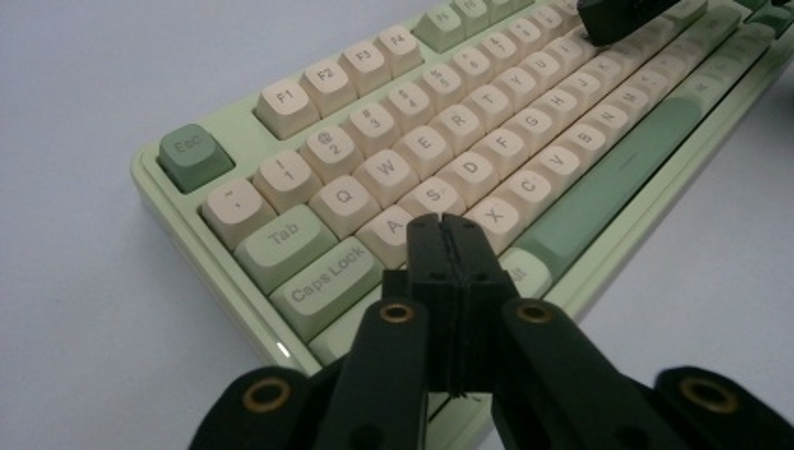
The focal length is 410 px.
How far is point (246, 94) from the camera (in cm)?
20.5
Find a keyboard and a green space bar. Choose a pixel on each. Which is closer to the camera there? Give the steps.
Keyboard: pixel (500, 124), depth ≈ 16.7 cm
Green space bar: pixel (566, 229), depth ≈ 13.7 cm
Compare the depths: 13.7 < 16.7
Answer: green space bar
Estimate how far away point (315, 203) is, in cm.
13.5
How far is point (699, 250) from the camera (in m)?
0.169
